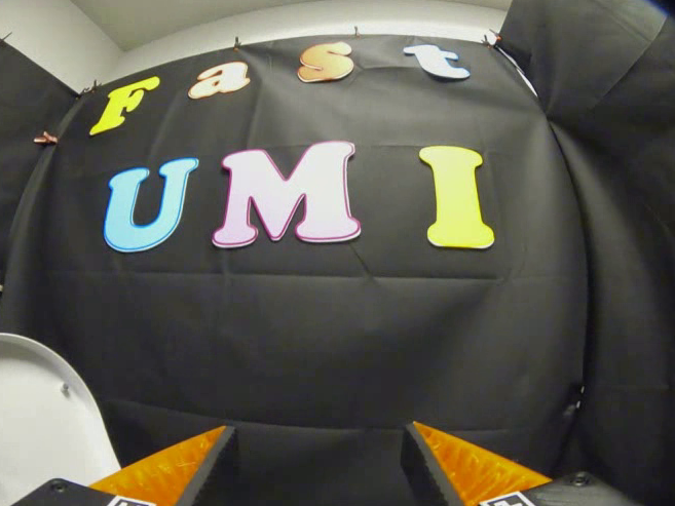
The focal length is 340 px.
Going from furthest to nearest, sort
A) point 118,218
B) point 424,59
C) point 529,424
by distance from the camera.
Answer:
point 424,59 > point 118,218 > point 529,424

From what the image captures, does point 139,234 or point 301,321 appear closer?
point 301,321

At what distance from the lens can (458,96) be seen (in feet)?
2.867

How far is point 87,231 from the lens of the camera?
2.784ft

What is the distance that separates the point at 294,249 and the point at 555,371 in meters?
0.656

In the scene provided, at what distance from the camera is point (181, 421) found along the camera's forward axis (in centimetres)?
61.1

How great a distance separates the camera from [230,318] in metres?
0.699

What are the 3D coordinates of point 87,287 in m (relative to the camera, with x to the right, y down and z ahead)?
(-0.719, 0.091, 0.775)

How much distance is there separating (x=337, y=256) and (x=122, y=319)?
22.91 inches

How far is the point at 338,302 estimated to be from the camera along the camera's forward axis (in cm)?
68.8

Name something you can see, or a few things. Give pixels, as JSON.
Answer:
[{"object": "white toilet lid", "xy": [17, 417]}]

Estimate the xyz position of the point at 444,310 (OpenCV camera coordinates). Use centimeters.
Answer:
(21.8, 12.9, 65.0)

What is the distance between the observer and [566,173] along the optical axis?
69.9 centimetres

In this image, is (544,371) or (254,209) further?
(254,209)

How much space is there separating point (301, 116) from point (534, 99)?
0.729m

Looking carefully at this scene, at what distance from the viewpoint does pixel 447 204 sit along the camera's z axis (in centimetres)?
74.0

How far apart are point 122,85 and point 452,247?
1571 mm

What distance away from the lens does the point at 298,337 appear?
667 mm
